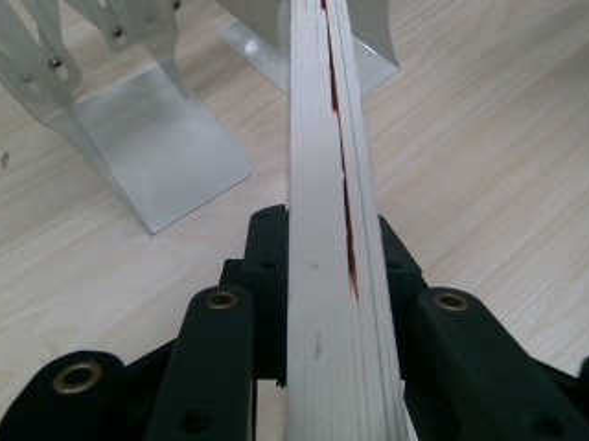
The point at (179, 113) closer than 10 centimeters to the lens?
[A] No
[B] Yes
A
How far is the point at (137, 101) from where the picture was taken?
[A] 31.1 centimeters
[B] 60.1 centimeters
A
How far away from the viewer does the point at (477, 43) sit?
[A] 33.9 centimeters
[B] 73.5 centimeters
A
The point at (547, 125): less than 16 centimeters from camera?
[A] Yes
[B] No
B
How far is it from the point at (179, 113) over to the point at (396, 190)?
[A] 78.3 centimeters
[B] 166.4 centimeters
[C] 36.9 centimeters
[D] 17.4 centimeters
D
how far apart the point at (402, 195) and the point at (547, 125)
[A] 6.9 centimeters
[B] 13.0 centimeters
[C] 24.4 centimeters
B
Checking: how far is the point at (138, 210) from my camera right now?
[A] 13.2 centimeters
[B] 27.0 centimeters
B
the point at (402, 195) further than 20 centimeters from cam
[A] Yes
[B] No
A
